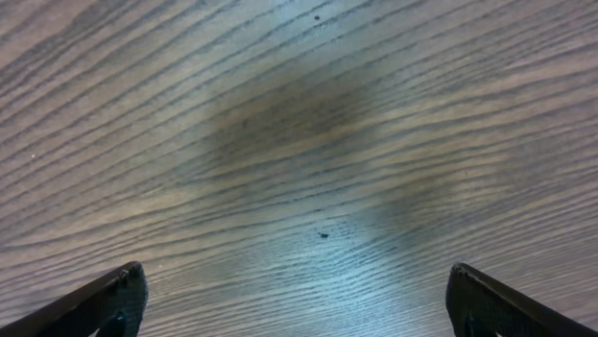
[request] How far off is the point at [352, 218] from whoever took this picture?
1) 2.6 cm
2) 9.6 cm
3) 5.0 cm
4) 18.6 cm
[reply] 4
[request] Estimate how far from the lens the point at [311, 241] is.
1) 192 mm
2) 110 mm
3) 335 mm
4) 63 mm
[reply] 1
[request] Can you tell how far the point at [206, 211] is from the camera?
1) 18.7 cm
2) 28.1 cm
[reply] 1
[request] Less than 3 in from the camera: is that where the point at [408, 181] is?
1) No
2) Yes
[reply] 1
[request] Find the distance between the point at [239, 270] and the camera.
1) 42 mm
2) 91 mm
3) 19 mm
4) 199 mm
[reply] 4
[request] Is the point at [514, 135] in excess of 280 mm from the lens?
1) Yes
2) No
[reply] 2
